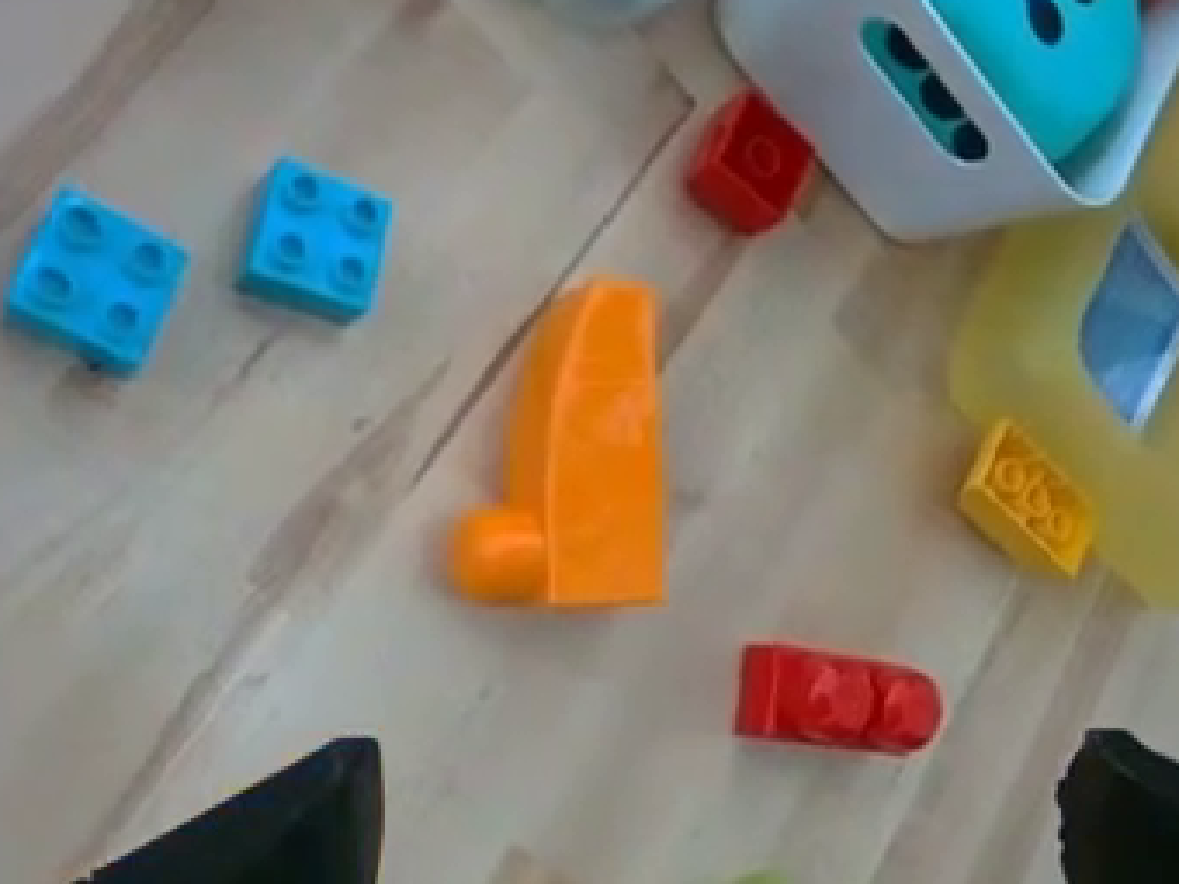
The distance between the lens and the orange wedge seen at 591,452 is 12.5 inches.
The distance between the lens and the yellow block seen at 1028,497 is 16.8 inches.
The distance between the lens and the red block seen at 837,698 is 14.0 inches.
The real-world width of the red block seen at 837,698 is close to 1.1 inches.
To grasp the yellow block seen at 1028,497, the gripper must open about 1.5 inches.
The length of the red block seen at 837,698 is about 2.7 inches.
